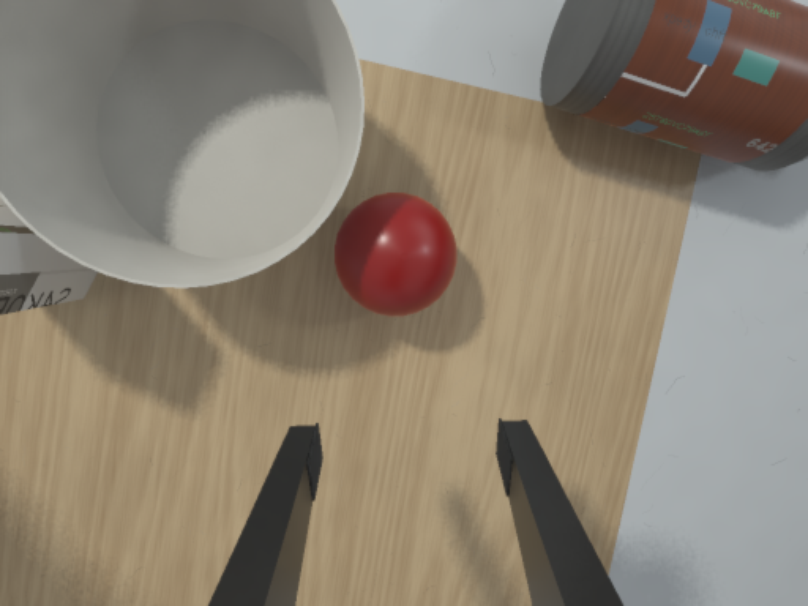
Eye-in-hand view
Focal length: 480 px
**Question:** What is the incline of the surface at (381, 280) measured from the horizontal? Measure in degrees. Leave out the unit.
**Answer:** 29

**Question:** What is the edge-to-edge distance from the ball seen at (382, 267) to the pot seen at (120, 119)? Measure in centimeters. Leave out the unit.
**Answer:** 0.9

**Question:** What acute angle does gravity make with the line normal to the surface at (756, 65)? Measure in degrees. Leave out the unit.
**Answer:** 17

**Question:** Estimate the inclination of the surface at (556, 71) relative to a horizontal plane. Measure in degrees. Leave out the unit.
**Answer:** 90

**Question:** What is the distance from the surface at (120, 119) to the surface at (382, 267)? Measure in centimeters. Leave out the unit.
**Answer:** 14.1

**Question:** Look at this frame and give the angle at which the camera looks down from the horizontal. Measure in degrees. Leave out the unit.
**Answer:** 80

